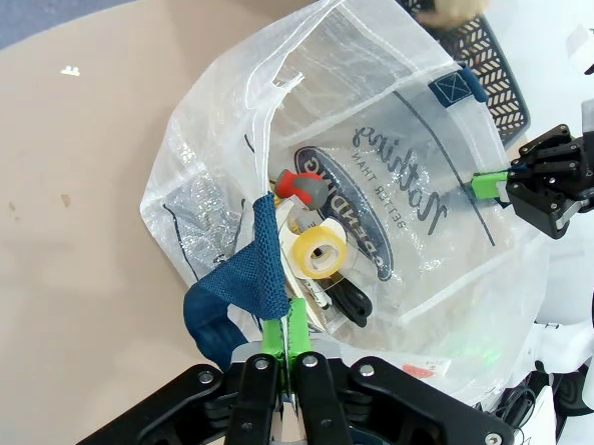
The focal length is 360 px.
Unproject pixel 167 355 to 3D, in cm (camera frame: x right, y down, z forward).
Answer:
(-13.7, 13.8, 34.7)

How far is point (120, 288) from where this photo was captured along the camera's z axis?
1.101ft

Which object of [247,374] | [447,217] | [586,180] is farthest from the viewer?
[447,217]

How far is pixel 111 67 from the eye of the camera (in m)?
0.35

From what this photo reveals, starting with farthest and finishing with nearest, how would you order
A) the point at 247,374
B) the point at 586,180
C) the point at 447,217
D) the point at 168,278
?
the point at 168,278 → the point at 447,217 → the point at 586,180 → the point at 247,374

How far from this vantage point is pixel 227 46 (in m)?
0.41

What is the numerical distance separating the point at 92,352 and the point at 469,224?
14.53 inches

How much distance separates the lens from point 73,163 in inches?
12.83

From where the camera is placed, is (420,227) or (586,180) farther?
(420,227)

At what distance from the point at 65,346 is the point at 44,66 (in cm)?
30.6

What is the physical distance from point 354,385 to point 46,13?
1.72 meters

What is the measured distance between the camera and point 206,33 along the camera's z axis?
1.321 ft

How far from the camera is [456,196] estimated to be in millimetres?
250

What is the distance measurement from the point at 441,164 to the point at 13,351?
1.415ft

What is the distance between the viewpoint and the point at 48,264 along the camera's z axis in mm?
304

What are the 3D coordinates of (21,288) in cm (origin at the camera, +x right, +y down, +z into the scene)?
(-27.9, 6.3, 28.7)

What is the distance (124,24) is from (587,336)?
980 millimetres

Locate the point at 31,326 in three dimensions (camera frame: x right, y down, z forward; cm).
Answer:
(-27.0, 10.1, 28.7)

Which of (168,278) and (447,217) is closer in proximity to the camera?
(447,217)

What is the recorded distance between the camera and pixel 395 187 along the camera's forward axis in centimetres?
25.1

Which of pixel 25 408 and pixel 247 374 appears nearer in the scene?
pixel 247 374

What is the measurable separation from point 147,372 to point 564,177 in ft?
1.33

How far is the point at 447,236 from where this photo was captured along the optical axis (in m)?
0.26
